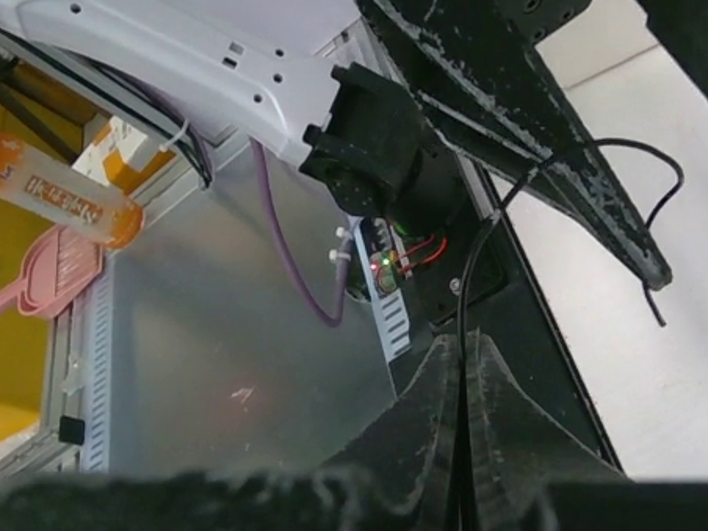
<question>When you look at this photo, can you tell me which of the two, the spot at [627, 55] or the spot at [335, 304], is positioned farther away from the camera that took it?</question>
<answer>the spot at [335, 304]</answer>
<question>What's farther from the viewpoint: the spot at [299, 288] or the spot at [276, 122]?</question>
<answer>the spot at [299, 288]</answer>
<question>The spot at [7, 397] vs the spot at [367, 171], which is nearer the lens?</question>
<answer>the spot at [367, 171]</answer>
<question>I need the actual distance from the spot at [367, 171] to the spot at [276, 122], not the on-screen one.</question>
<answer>roughly 69 mm</answer>
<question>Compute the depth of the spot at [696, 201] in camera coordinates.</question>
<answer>roughly 412 mm</answer>
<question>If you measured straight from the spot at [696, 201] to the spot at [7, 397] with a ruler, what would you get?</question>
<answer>roughly 1760 mm</answer>
